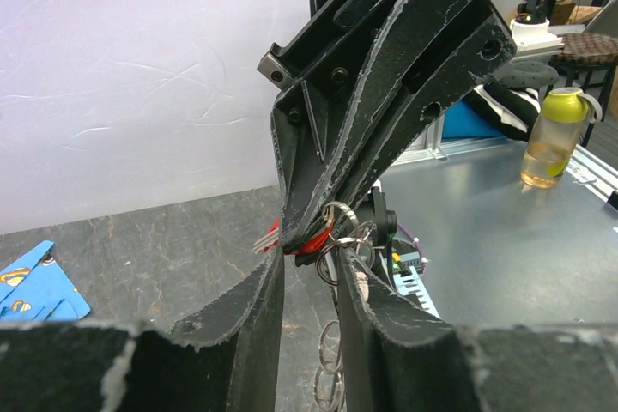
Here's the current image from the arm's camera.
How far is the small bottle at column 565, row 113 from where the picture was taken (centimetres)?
~59.1cm.

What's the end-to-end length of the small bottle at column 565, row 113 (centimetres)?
~17.9cm.

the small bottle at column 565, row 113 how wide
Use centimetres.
~7.7cm.

